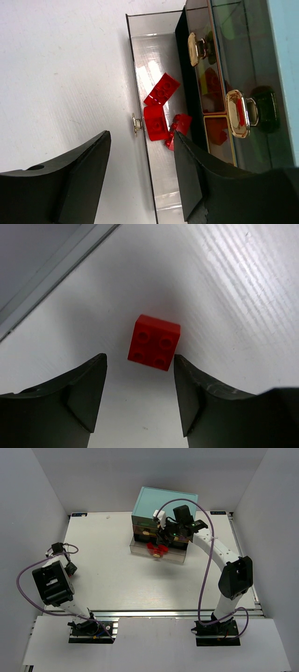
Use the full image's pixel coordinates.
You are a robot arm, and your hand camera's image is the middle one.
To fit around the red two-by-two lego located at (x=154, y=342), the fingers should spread 3.1 cm.
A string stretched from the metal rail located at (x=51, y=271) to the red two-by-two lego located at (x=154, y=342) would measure 10.0 cm.
